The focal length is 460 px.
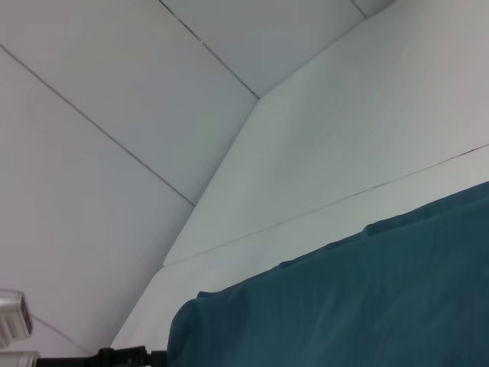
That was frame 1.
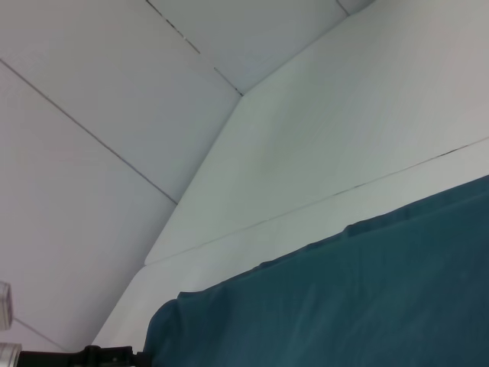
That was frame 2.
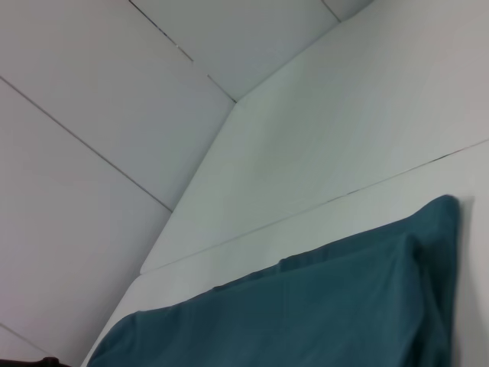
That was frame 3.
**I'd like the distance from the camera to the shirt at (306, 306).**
44.9 centimetres.

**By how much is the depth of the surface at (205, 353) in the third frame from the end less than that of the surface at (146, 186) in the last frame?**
51.4 centimetres.

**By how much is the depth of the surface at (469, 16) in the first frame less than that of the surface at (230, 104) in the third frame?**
65.0 centimetres.

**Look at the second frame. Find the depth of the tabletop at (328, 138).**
69.1 centimetres.

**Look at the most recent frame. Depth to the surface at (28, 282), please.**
92.1 centimetres.

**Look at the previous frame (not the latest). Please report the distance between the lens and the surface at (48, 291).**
93.3 centimetres.

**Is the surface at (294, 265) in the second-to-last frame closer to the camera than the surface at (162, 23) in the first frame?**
Yes.

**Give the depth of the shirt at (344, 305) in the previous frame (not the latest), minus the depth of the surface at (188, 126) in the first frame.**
-76.8 centimetres.

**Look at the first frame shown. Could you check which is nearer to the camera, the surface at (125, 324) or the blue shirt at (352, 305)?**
The blue shirt at (352, 305).

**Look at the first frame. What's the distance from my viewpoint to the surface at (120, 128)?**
108.1 centimetres.

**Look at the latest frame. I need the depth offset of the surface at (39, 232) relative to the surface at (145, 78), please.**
-21.7 centimetres.

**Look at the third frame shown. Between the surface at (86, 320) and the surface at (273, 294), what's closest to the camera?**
The surface at (273, 294).

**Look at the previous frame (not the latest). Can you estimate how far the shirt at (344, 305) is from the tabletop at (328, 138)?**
33.4 centimetres.

